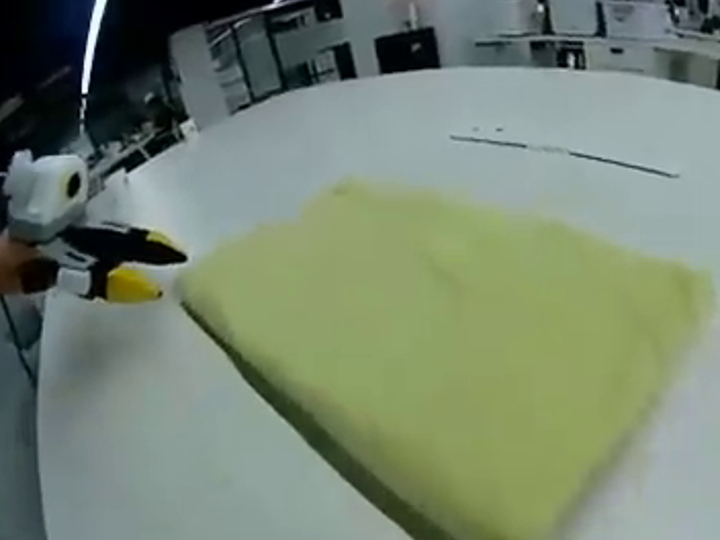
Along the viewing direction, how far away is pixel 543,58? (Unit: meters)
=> Close to 2.748 meters.
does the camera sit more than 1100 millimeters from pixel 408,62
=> Yes.
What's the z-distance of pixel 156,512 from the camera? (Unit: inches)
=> 7.2 inches, roughly.
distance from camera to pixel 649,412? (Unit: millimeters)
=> Approximately 146 millimeters.
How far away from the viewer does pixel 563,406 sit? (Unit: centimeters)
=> The camera is 16.3 centimeters from pixel 563,406.
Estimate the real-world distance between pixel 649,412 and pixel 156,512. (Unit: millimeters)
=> 245 millimeters
